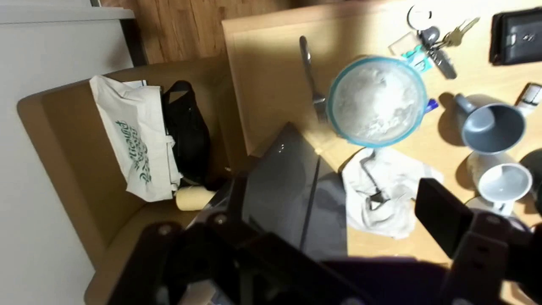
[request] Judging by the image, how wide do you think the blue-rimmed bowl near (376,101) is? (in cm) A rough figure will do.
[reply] 16 centimeters.
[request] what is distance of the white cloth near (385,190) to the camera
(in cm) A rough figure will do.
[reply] 62 centimeters.
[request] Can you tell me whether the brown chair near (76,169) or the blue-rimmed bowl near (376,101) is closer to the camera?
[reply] The blue-rimmed bowl.
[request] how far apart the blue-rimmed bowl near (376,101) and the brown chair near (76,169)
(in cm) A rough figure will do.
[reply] 96 centimeters.
